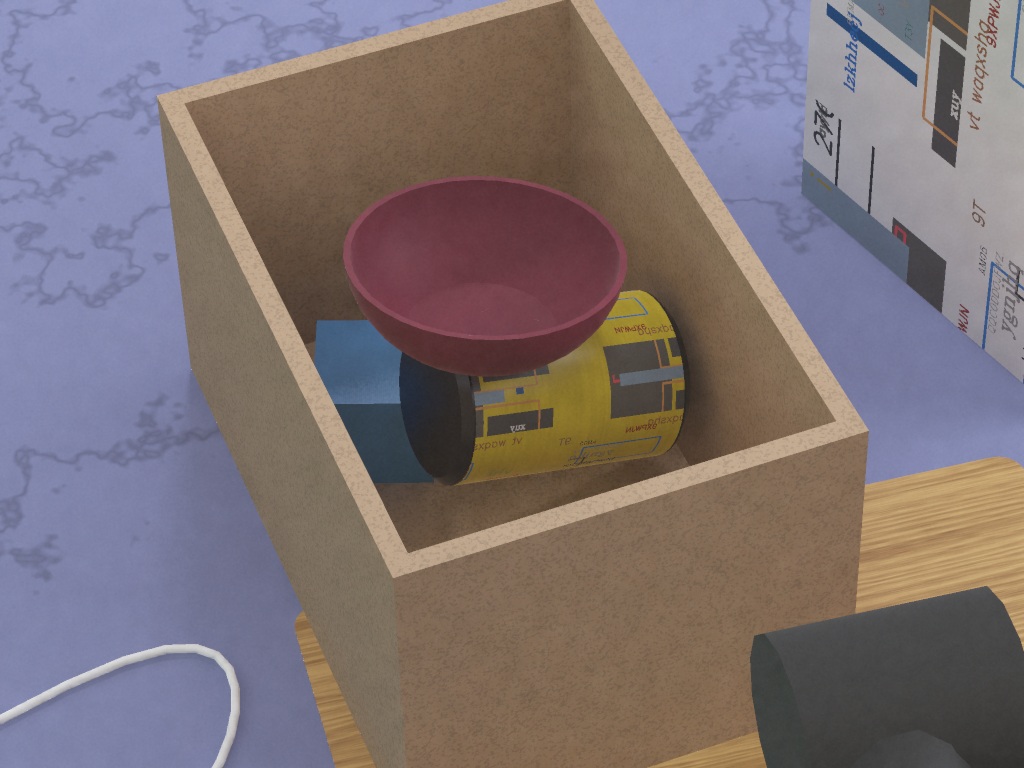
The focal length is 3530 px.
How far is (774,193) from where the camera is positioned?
1738mm

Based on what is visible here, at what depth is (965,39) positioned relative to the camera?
1555 millimetres

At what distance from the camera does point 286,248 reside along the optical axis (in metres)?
1.621

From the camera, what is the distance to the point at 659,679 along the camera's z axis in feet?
4.772

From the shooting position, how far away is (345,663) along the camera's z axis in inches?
58.88

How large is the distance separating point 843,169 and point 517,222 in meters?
0.226

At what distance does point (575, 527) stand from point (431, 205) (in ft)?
0.709

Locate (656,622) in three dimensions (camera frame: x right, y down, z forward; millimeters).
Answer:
(58, 96, 1427)

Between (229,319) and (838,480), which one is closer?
(838,480)

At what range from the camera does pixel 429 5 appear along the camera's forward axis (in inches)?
72.57

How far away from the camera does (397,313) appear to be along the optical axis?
1.504 metres

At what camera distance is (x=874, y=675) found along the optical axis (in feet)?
3.492

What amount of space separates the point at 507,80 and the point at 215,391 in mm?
195

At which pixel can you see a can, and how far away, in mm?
(555, 403), 1512 mm

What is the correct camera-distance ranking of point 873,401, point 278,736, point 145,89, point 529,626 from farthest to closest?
point 145,89, point 873,401, point 278,736, point 529,626

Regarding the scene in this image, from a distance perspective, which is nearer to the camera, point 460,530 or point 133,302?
point 460,530

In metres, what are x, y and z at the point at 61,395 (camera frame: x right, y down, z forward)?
(-0.211, 0.005, 1.654)

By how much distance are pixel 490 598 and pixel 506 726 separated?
0.082 meters
